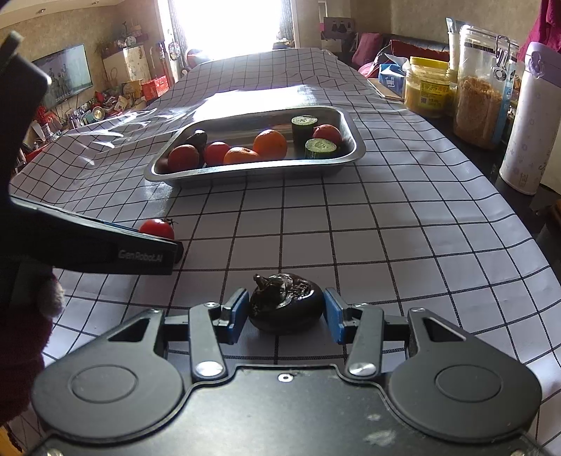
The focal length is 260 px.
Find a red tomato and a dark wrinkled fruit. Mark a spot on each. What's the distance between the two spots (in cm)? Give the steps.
Red tomato: at (154, 227), depth ≈ 19.6 cm
Dark wrinkled fruit: at (285, 303), depth ≈ 12.3 cm
Offset across the image ≈ 11.5 cm
Depth offset = 19.6 − 12.3 = 7.3 cm
Distance = √(offset across the image² + depth offset²) = √(11.5² + 7.3²) = 13.6 cm
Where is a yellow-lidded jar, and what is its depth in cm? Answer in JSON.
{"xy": [427, 79], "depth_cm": 34.9}
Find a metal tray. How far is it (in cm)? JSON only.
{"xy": [236, 130], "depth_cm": 37.0}
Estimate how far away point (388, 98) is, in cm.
47.5
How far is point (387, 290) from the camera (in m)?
0.17
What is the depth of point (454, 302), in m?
0.15
